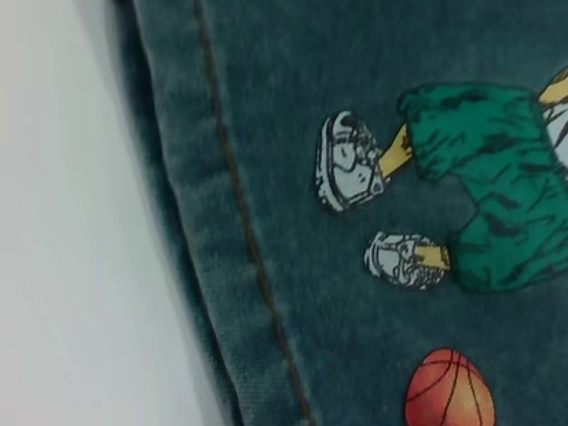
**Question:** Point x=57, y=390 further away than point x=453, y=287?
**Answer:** nope

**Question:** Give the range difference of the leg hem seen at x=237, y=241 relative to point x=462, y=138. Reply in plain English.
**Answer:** Depth difference is -3.7 cm.

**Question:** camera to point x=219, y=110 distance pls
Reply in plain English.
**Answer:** The camera is 19.6 cm from point x=219, y=110.

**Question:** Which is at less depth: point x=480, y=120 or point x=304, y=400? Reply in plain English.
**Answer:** Pretty sure it's point x=304, y=400.

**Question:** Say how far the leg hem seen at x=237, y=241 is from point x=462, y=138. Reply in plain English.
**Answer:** Around 7.6 cm.

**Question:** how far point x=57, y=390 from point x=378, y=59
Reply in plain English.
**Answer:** Around 11.6 cm, point to point.

